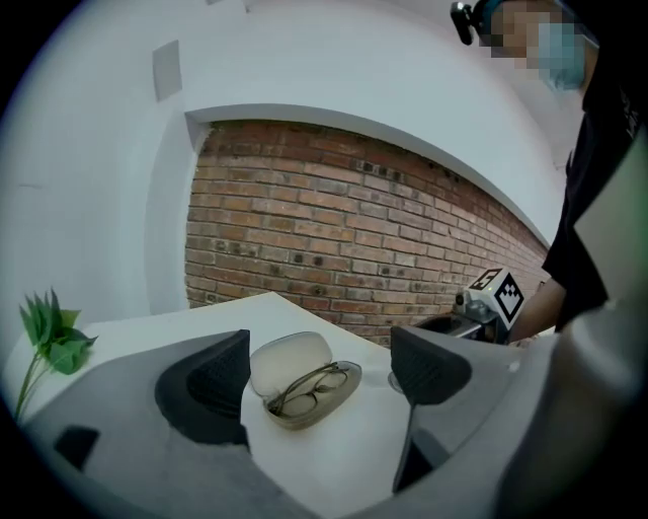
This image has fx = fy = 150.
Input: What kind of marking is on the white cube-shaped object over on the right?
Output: Black-and-white square marker patterns
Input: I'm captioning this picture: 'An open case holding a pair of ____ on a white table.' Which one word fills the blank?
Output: Glasses
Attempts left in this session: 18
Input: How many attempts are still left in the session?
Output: There are 18 attempts left in the session.
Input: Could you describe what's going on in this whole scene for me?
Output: A wide, fisheye-like view shows two dark gripper fingers on either side of an open case with eyeglasses in it, resting on a white table. Green leaves stand at the left, and a brick wall set into a white arch fills the background. At the right is a person in dark clothes and a face mask, with a white cube bearing black-and-white markers near their arm.
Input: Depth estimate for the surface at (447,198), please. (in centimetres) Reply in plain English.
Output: The surface at (447,198) sits about 61.7 cm away.
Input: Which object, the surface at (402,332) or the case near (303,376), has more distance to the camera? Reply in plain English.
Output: I'd go with the case near (303,376).
